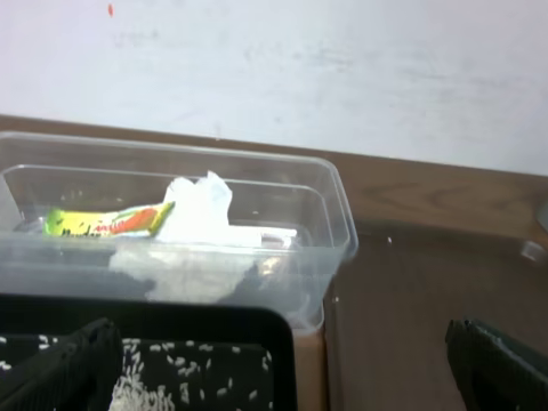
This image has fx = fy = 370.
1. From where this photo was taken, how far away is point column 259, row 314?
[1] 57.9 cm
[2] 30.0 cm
2
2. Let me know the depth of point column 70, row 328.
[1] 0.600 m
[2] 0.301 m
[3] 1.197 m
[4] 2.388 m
2
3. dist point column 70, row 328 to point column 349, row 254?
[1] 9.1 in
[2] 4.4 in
1
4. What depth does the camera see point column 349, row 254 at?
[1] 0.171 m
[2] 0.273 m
2
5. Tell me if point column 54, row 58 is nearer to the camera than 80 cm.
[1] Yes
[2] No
1
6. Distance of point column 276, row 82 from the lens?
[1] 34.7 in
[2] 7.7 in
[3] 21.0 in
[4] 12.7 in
3
